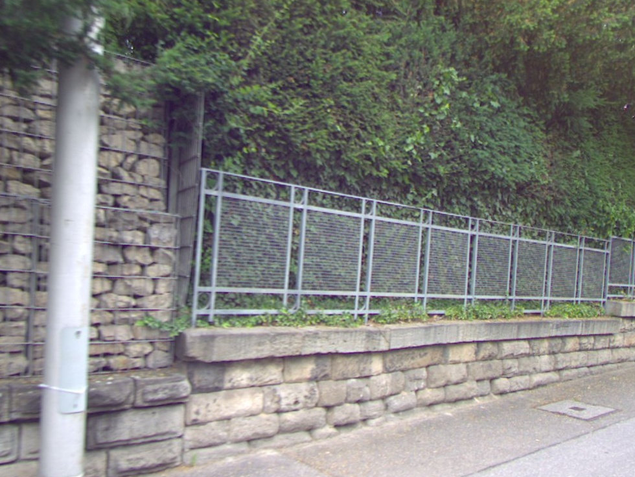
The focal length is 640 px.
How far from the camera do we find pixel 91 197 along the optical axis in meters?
3.86

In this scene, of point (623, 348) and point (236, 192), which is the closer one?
point (236, 192)

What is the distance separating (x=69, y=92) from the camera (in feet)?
10.6

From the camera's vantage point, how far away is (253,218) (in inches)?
197

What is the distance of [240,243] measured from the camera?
4.89 meters

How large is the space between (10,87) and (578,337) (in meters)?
7.28

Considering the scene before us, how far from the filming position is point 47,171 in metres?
3.37

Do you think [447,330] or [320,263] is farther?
[447,330]

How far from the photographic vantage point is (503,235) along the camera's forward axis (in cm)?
759

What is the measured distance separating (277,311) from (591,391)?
4524 mm

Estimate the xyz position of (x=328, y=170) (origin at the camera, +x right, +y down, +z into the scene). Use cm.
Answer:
(8, -56, 561)

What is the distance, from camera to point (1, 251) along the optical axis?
342cm

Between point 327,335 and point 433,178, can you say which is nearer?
point 327,335

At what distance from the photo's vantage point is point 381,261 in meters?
6.11

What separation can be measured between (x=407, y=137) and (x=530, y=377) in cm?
322

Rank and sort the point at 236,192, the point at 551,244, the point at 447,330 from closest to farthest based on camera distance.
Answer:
the point at 236,192 → the point at 447,330 → the point at 551,244

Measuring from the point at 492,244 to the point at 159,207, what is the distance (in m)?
3.99

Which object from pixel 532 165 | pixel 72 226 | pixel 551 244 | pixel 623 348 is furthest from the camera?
pixel 623 348

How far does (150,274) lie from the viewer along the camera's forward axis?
13.5 feet

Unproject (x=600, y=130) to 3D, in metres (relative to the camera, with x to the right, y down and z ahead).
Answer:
(3.63, -1.33, 9.02)

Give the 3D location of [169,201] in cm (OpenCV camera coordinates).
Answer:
(-111, -27, 474)

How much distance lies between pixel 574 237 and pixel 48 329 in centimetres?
749

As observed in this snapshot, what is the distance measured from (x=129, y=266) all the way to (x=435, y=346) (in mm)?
3294
